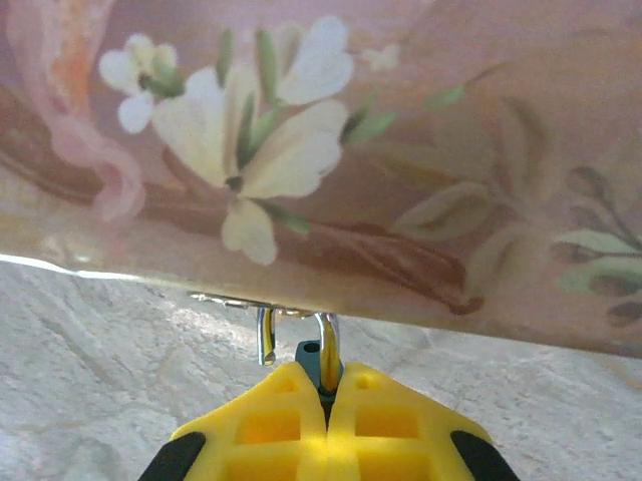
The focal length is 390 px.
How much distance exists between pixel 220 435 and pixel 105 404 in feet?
0.439

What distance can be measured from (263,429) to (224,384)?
3.67 inches

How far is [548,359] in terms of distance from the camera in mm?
132

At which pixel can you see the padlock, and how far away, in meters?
(310, 355), 0.093 meters

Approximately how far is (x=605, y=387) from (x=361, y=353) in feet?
0.269

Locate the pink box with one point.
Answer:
(421, 140)

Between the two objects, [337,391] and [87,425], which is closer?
[337,391]

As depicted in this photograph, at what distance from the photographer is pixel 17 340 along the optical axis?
0.557ft

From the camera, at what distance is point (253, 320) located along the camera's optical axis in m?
0.149

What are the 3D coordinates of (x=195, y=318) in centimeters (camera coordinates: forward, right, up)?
(15.3, -5.0, -3.0)

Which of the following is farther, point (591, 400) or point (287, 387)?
point (591, 400)

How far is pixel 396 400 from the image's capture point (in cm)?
7.3

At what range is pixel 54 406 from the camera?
6.73 inches

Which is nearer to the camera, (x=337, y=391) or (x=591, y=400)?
(x=337, y=391)

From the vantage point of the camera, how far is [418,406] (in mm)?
70

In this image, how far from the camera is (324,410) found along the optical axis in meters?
0.075

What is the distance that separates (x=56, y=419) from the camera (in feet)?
0.563

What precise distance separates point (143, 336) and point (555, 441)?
15.9cm

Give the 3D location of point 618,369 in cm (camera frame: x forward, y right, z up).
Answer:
(12.8, 9.8, -4.3)
